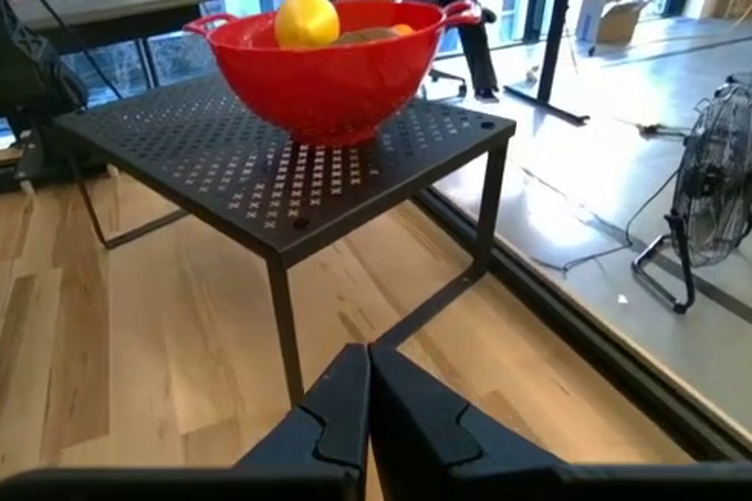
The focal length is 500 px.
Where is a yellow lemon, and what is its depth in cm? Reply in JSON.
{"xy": [307, 22], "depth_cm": 31.1}
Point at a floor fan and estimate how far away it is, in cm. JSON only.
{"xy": [708, 219], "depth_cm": 152.3}
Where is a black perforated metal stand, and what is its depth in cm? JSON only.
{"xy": [283, 193], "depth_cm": 28.5}
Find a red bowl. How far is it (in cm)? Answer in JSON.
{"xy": [327, 90], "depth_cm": 27.7}
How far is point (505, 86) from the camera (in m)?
3.380
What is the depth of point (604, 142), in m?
2.595
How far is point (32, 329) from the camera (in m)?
0.416
